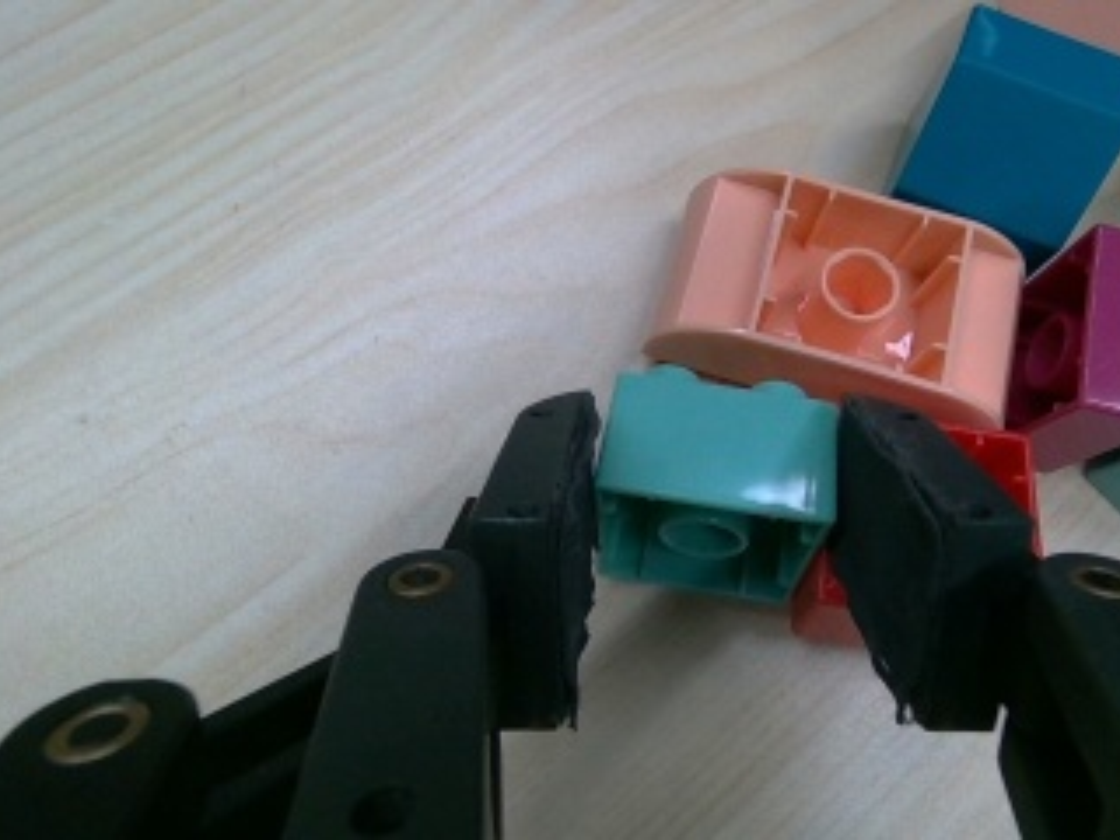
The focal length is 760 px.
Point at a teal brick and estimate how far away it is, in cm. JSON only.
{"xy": [719, 488], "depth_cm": 8.6}
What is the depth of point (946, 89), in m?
0.129
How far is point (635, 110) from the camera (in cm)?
15.7
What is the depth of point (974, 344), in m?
0.121
